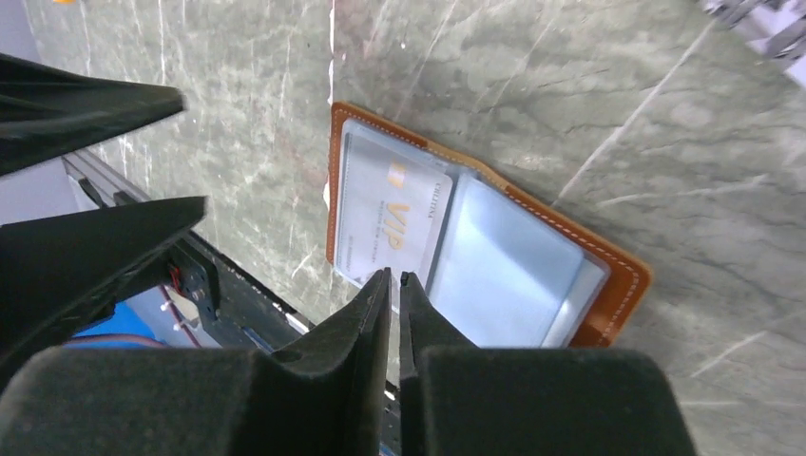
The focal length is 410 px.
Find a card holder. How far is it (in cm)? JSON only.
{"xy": [529, 282], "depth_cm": 16.2}
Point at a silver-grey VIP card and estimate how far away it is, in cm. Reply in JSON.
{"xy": [395, 189], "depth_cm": 19.0}
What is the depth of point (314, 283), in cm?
28.8
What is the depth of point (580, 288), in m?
0.15
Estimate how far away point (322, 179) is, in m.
0.24
